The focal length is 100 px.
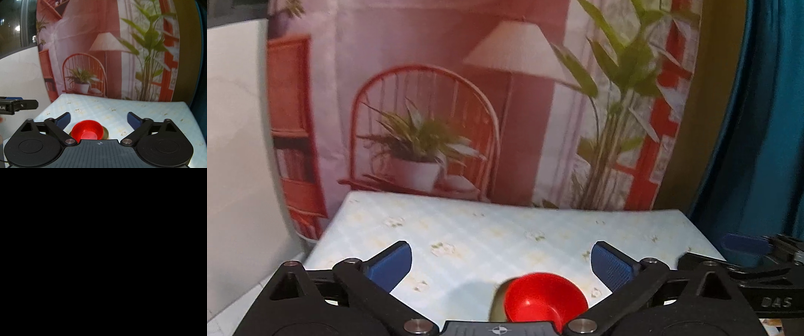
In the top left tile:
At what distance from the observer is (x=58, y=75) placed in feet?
2.867

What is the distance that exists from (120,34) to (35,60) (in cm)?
100.8

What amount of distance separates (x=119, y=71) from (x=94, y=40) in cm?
27.8

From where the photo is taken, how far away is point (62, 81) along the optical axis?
0.885 m

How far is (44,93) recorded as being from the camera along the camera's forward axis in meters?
1.151

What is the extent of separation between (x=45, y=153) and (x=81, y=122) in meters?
0.347

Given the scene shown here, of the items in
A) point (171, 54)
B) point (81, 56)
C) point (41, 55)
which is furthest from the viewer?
point (41, 55)

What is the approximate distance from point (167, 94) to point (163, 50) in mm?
300

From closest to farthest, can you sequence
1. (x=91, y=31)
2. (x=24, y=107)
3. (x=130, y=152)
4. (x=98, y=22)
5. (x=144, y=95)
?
1. (x=130, y=152)
2. (x=24, y=107)
3. (x=98, y=22)
4. (x=91, y=31)
5. (x=144, y=95)

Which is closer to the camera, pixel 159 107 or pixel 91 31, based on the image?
pixel 159 107

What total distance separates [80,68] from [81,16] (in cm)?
41.9

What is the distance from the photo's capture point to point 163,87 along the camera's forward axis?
55.7 centimetres

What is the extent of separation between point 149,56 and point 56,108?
698 mm

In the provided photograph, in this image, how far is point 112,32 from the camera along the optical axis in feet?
1.762

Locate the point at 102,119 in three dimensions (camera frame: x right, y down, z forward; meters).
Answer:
(0.015, 0.151, 0.492)

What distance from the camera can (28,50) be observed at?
847 mm

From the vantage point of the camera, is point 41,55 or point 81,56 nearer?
point 81,56

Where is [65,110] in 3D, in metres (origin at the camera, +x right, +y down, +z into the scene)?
(-0.217, 0.128, 0.581)

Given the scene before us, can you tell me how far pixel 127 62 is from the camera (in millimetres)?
594

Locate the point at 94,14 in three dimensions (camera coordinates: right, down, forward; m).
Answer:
(-0.034, -0.519, 0.512)

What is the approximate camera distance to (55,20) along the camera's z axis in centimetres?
61.8

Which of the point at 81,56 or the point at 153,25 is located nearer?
the point at 153,25

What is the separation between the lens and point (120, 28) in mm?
507
